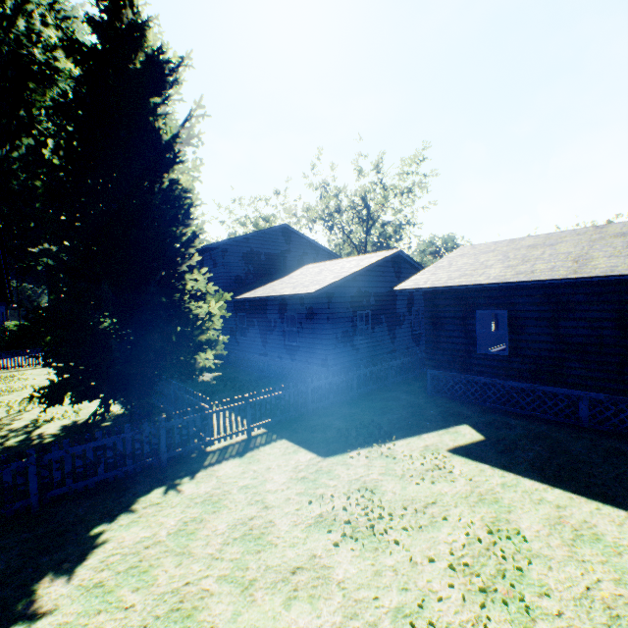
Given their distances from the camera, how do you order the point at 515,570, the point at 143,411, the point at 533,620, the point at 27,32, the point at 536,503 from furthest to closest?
the point at 27,32, the point at 143,411, the point at 536,503, the point at 515,570, the point at 533,620

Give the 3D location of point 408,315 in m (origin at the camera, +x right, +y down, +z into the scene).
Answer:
(5.57, 0.09, 18.47)

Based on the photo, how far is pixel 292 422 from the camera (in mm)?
10773

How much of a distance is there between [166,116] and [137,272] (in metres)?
6.33

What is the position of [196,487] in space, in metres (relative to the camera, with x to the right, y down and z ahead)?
(-2.66, 3.93, 7.12)

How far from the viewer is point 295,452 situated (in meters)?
8.57

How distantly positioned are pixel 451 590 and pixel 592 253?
10407 millimetres

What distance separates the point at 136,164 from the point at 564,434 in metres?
16.0

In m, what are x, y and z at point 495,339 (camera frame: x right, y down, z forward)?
(10.47, 1.45, 18.16)

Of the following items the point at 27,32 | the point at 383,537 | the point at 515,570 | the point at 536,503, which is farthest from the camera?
the point at 27,32

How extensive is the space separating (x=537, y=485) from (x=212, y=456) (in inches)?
305

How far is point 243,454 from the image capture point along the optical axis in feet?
28.1

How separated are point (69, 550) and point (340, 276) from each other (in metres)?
11.9

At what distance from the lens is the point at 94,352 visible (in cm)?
1003

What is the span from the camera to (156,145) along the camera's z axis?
11.0 m

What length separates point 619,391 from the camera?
350 inches

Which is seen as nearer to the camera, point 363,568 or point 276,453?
point 363,568

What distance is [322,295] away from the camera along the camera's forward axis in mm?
14117

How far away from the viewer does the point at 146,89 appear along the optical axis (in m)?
10.1

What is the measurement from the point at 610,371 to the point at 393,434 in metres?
6.42

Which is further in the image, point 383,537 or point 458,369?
point 458,369

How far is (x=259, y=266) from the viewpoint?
23.3 m

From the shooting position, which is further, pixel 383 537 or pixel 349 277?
pixel 349 277
